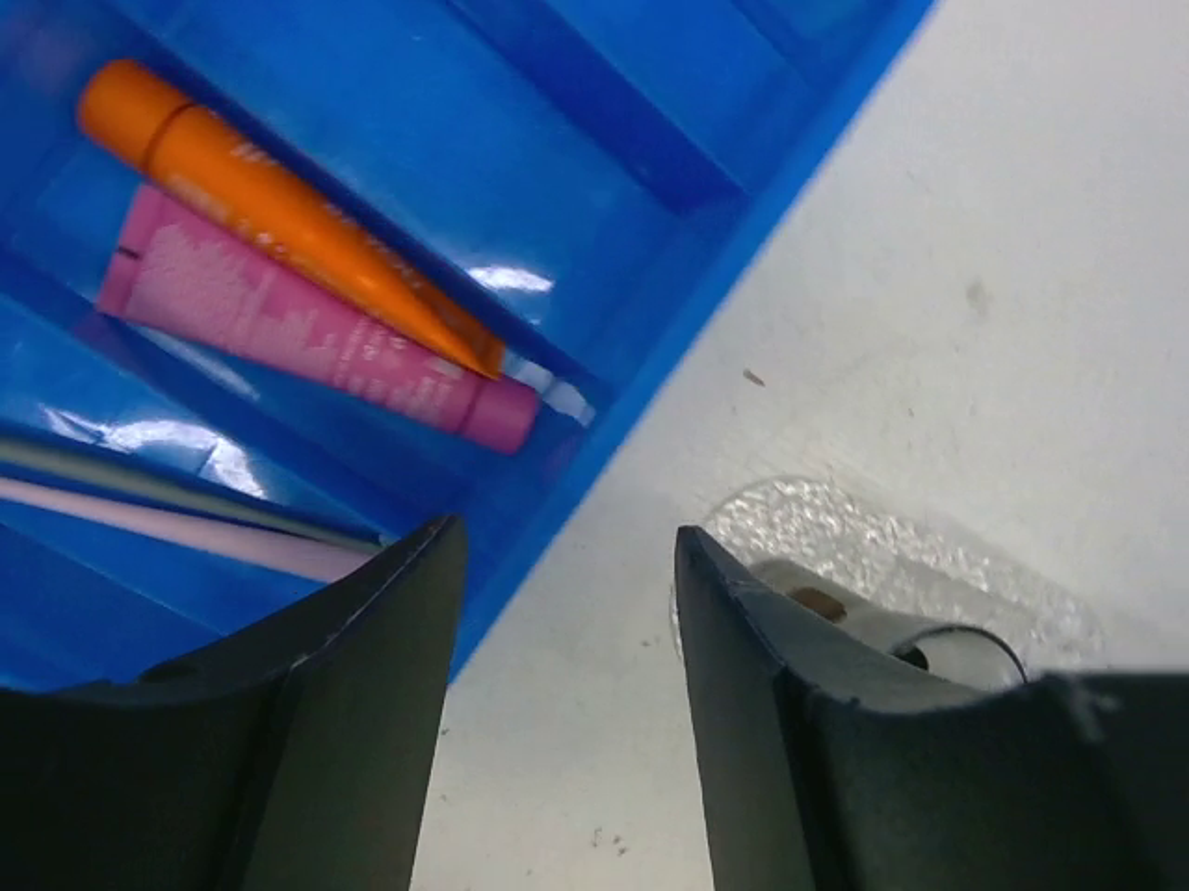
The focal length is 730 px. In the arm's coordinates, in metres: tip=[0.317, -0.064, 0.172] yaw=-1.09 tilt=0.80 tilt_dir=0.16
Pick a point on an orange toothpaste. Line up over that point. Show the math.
Orange toothpaste: at (145, 121)
Going straight down, the gripper lands at: (464, 446)
Offset right in the image ~ -0.099 m
Offset up in the image ~ 0.106 m
Image right, in the arm's axes = (cos(yaw), sin(yaw)) = (cos(-1.09), sin(-1.09)) = (0.462, -0.887)
Image up, in the arm's axes = (-sin(yaw), cos(yaw)) = (0.887, 0.462)
Move = offset right * image right + offset up * image up = -0.099 * (0.462, -0.887) + 0.106 * (0.887, 0.462) = (0.048, 0.137) m
New position = tip + move = (0.317, -0.064) + (0.048, 0.137) = (0.365, 0.073) m
Length of the move = sqrt(0.048**2 + 0.137**2) = 0.145 m
Lined up already (within 0.02 m)? 0.145 >= 0.02, so no
